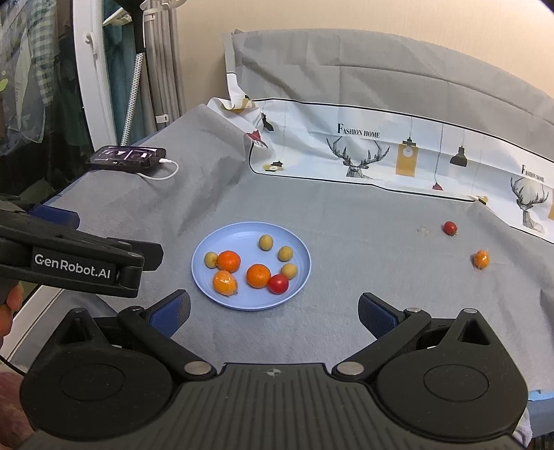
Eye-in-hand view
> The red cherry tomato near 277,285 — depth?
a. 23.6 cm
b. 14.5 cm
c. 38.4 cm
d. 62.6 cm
c.
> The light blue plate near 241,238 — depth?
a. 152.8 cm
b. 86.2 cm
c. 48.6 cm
c.
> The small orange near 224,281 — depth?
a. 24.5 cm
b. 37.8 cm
b.
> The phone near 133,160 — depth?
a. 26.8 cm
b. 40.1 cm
b.
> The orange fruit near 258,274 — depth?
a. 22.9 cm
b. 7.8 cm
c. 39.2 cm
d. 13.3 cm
c.
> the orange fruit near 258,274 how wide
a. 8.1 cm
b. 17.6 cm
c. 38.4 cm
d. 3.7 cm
d.
